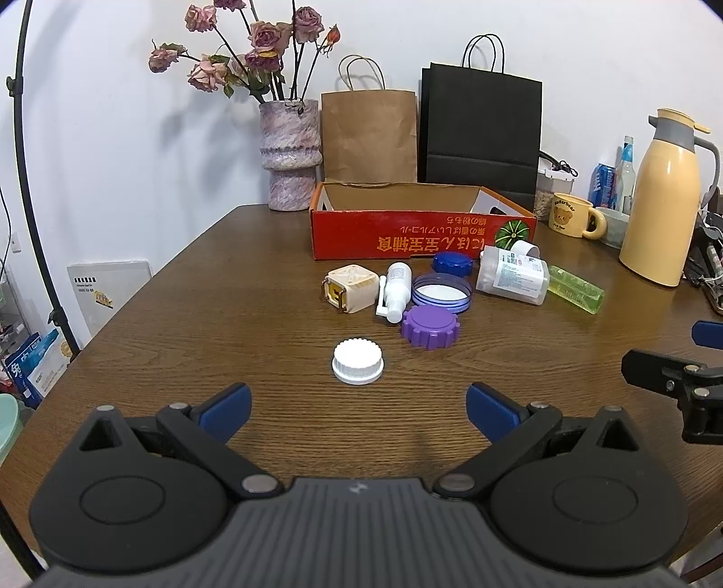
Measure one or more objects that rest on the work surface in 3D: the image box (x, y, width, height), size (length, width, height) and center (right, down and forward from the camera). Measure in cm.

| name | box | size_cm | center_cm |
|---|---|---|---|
| white bottle cap | [332, 338, 52, 47] | [3.8, 3.3, 1.7] | [-0.2, 5.5, 26.6] |

